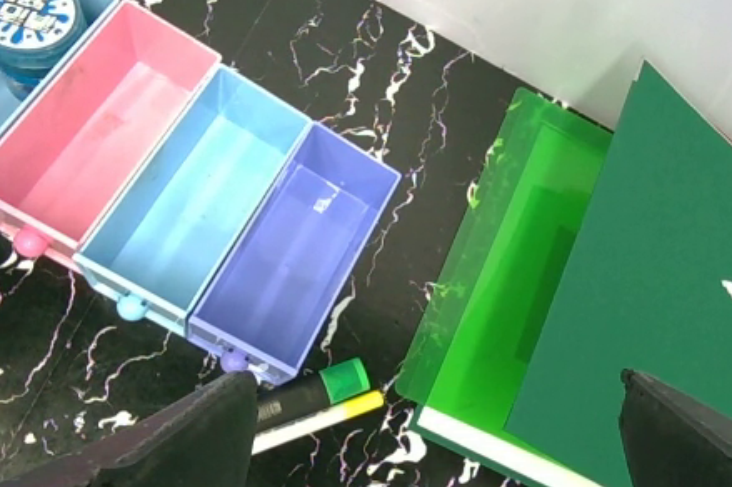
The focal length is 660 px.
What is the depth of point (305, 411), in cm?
47.9
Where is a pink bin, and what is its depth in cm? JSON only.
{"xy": [57, 169], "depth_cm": 46.2}
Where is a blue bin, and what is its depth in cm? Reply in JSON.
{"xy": [154, 256], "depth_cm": 47.0}
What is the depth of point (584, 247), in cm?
44.6
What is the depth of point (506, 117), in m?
0.61
